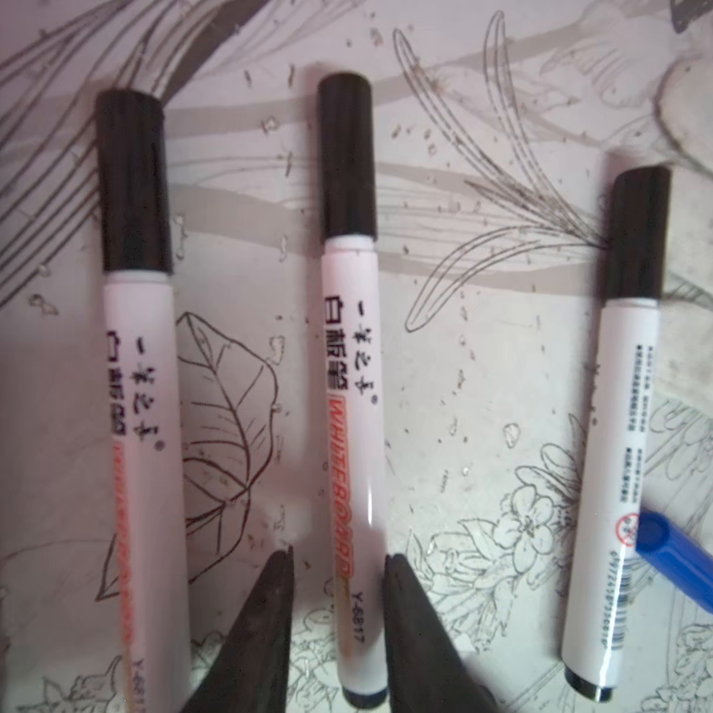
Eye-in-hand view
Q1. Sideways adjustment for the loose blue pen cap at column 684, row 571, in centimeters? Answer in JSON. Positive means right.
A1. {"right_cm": 10.2}

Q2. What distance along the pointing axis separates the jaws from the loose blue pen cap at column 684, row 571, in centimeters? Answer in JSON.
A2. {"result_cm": 1.6}

